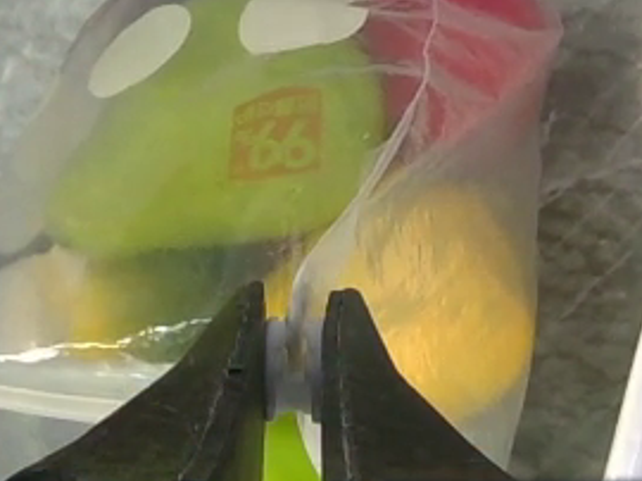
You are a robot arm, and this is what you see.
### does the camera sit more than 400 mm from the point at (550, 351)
no

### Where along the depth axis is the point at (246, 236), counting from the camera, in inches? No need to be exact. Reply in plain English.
The camera is separated from the point at (246, 236) by 9 in.

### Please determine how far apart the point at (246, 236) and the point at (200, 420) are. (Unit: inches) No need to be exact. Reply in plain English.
Between the point at (246, 236) and the point at (200, 420), the distance is 6 in.

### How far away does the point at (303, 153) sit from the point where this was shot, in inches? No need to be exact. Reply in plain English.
The camera sees the point at (303, 153) at a depth of 9 in.

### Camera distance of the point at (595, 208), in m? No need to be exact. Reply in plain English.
Looking through the camera, the point at (595, 208) is about 0.33 m away.

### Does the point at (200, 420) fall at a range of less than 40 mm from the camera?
no

